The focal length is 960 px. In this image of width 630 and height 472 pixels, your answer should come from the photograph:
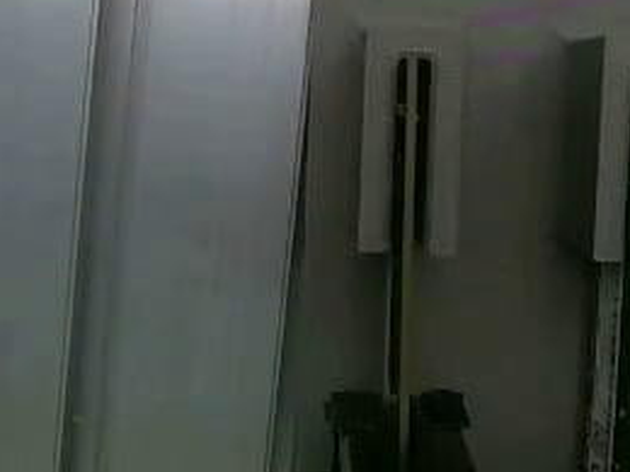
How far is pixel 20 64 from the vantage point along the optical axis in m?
0.174

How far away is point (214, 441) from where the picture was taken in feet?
0.598

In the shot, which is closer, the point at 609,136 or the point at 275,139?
the point at 609,136

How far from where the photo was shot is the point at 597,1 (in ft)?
0.533

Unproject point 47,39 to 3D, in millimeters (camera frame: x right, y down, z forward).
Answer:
(-49, -36, 173)

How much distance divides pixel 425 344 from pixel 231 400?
38mm

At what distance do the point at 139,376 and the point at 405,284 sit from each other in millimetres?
60

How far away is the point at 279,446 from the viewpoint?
0.597 feet

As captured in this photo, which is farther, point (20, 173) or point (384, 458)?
point (20, 173)

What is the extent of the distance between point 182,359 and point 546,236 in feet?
0.230

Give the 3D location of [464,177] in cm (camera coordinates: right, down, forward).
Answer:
(2.6, -1.0, 16.7)

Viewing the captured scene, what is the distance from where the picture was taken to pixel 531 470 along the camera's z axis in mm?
174

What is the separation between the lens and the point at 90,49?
17.3 cm

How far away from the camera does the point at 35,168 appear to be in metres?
0.176

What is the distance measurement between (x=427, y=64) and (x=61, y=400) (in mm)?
94

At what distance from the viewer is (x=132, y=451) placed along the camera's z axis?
0.602 ft

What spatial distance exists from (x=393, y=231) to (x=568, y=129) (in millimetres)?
39

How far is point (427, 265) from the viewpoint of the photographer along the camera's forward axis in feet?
0.556

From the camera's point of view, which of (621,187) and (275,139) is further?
(275,139)

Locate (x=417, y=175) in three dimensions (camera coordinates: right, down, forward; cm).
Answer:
(1.6, -1.0, 14.8)
